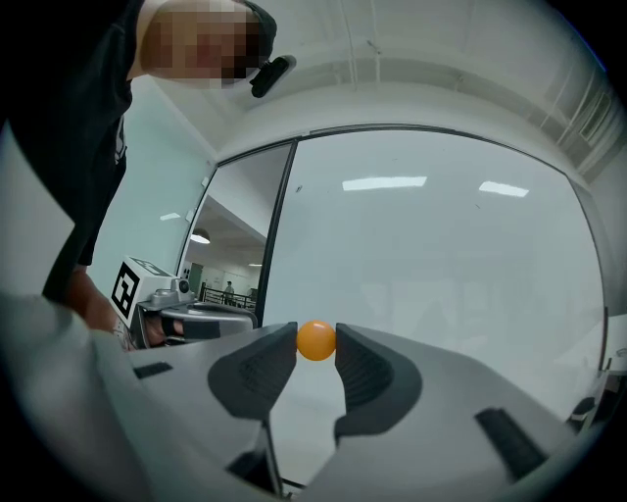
depth reading for the orange magnet located at (315, 340): 0.094 meters.
pixel (248, 156) or pixel (239, 252) in front: Pixel (248, 156).
lens-to-pixel (354, 119) distance: 0.858 meters.
camera range to pixel (439, 326): 0.172 meters.
pixel (356, 304) range from camera: 0.216 meters.
pixel (271, 260) camera range: 0.275 meters.
pixel (415, 207) distance to camera: 0.235 meters.
